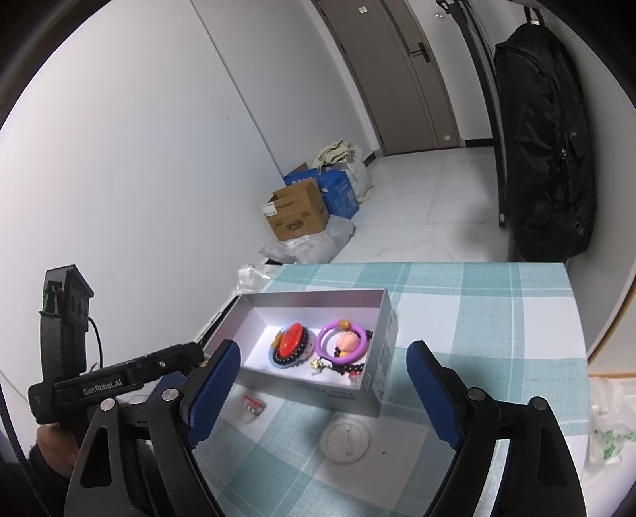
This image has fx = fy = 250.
[INFO] point <481, 212>/point <123, 282> closer to camera: Point <123, 282>
[INFO] point <296, 235> ↔ point <286, 390> distance: 106 centimeters
[INFO] the box @ <382, 358> depth estimate: 19 centimeters
[INFO] pixel of the round badge: <345, 440>
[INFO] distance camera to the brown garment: Brown garment not visible
